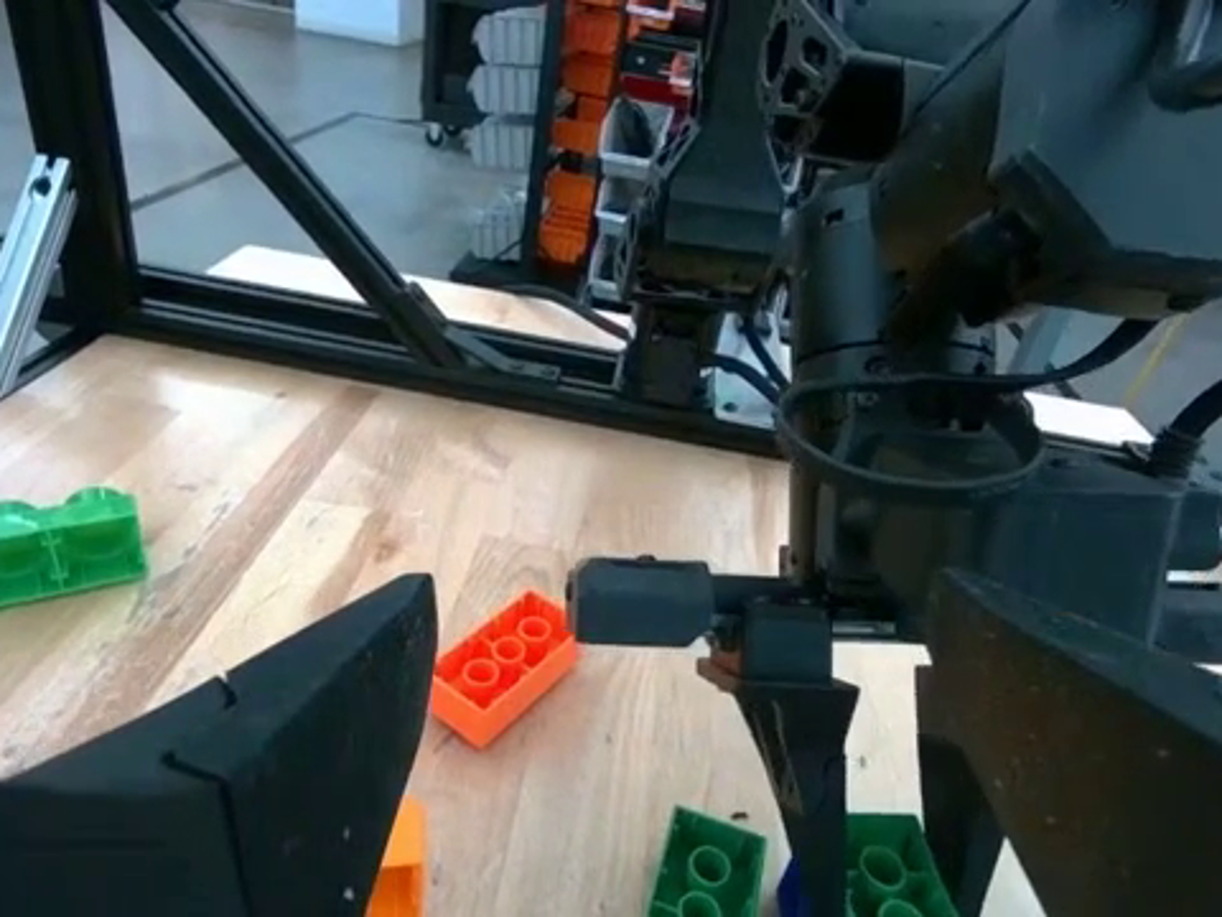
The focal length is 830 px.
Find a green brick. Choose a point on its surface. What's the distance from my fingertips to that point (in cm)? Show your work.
Where the fingertips would meet: at (679, 603), depth ≈ 10.9 cm
Green brick: at (31, 551), depth ≈ 32.2 cm
Forward = object depth - fingertip depth = 32.2 - 10.9 = 21.3 cm
Right of the fingertips ≈ -23.5 cm
Down from the fingertips ≈ 1.7 cm
Straight-line distance = √(forward² + right² + down²) = √(21.3² + (-23.5)² + 1.7²) = 31.8 cm
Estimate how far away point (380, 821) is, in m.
0.086
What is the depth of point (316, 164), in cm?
344.0
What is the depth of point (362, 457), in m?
0.450
